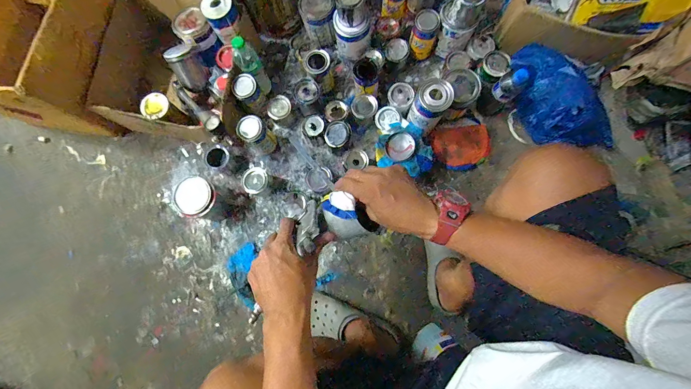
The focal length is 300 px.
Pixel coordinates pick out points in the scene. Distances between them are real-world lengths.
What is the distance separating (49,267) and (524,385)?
119.5 centimetres

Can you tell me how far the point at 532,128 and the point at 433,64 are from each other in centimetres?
33.5

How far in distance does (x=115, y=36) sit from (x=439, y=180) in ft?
3.303

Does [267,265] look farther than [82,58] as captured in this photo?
No

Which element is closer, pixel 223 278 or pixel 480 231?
pixel 480 231

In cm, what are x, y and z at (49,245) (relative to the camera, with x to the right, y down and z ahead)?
(-87.6, 14.9, 88.7)

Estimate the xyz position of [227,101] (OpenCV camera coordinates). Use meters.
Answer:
(-0.318, -0.249, 0.807)

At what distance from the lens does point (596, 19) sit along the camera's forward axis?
679mm

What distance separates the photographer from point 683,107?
2.296 ft

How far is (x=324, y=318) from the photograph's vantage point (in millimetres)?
769

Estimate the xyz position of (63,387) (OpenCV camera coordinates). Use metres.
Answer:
(-0.768, 0.525, 0.815)

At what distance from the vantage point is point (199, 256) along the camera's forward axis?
869 millimetres

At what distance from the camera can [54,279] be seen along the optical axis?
87.2 cm

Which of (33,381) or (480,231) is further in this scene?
(33,381)

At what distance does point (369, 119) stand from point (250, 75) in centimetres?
34.1

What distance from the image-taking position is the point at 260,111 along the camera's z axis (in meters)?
0.845

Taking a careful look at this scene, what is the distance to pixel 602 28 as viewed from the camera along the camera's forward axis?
0.695 m

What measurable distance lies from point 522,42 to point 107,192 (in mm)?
1312

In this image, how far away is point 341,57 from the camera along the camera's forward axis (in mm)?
898

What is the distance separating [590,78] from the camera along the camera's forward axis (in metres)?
0.789

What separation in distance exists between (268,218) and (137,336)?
1.599 feet
